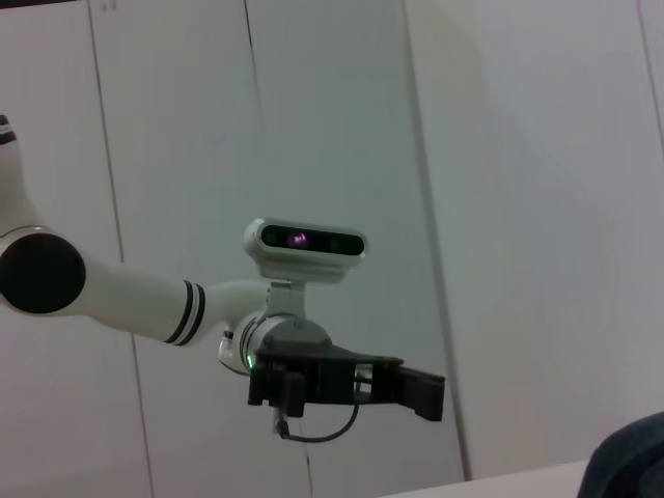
Query: I want to know how far the spot at pixel (201,455) is from the spot at pixel (600,368). Report lengths in feet. Number only.
Result: 3.2
Query: From the camera's point of view, which is nearer: the spot at pixel (458,138) or the spot at pixel (201,455)?
Result: spot at pixel (458,138)
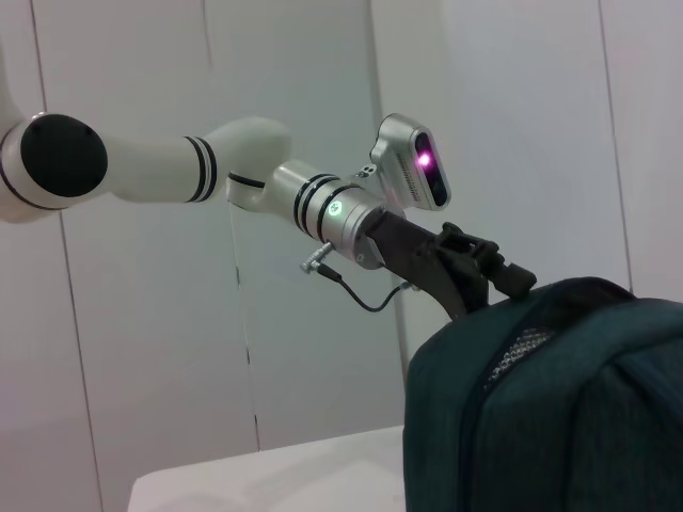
Query: I want to know how far the spot at pixel (256,319) is from the spot at pixel (327,308). Report lengths in feet. Number only.
Result: 0.6
Query: From the camera's point of view, which is nearer: the spot at pixel (460,224) or the spot at pixel (327,308)?
Result: spot at pixel (460,224)
